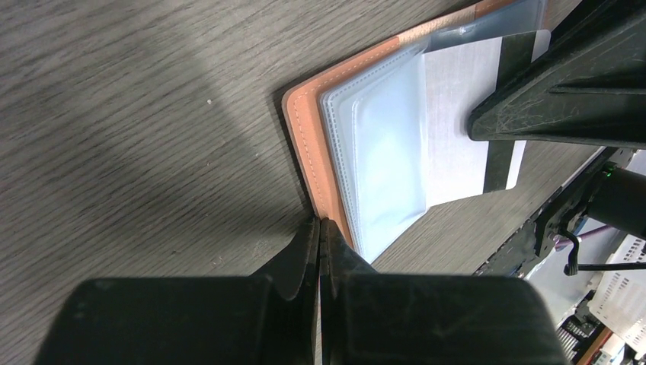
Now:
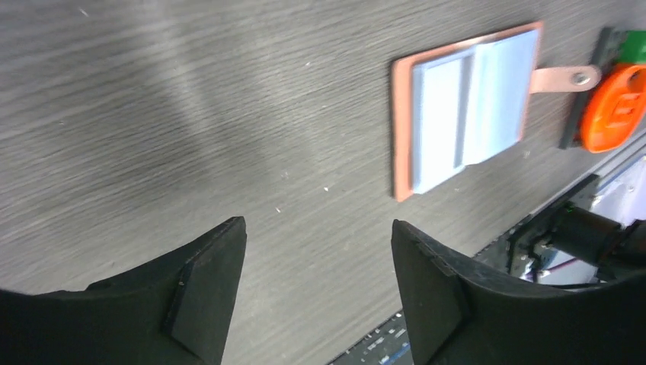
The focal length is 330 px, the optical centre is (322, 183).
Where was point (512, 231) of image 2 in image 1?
[540, 211]
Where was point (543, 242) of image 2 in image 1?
[577, 215]
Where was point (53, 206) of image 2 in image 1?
out of view
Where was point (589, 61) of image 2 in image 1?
out of view
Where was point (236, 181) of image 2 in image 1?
hidden
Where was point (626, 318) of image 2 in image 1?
on the gripper
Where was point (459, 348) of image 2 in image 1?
on the gripper
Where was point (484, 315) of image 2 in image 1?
on the gripper
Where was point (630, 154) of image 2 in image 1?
out of view
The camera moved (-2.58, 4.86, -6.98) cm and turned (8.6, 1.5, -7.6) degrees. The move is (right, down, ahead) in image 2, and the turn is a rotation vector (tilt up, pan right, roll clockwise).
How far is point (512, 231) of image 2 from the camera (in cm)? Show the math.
In image 1: (540, 211)
Lens distortion: small
With the camera's turn undone = (540, 211) rotated by (-8.6, -1.5, 7.6) degrees = (525, 290)
Parallax in y = 290 − 231 = 59 px
Pixels from centre = 290 − 183 = 107 px
Depth = (focal length × move down − pixels from centre × move ahead) ÷ parallax = (330 × 4.86 − 107 × (-6.98)) ÷ 59 = (1603.8 − (-746.86)) ÷ 59 = 2350.66 ÷ 59 = 39.8 cm
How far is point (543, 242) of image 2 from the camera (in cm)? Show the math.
In image 1: (577, 215)
Lens distortion: small
With the camera's turn undone = (577, 215) rotated by (-8.6, -1.5, 7.6) degrees = (562, 299)
Parallax in y = 299 − 242 = 57 px
Pixels from centre = 299 − 183 = 116 px
Depth = (focal length × move down − pixels from centre × move ahead) ÷ parallax = (330 × 4.86 − 116 × (-6.98)) ÷ 57 = (1603.8 − (-809.68)) ÷ 57 = 2413.48 ÷ 57 = 42.3 cm
